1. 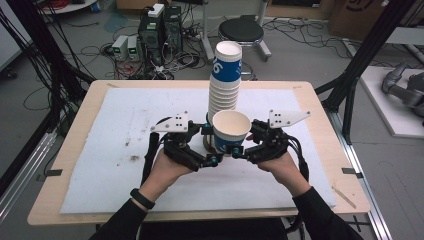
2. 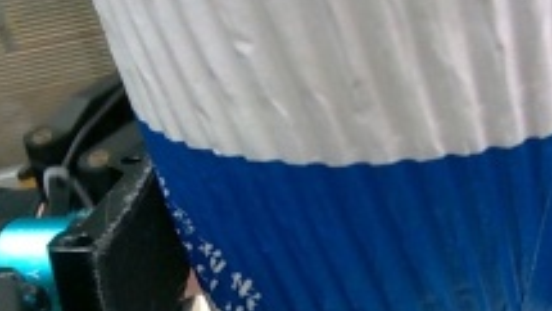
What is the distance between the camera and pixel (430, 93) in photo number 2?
5.8 centimeters
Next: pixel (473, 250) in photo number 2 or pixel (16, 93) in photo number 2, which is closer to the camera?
pixel (473, 250) in photo number 2
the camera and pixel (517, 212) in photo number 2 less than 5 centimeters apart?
no
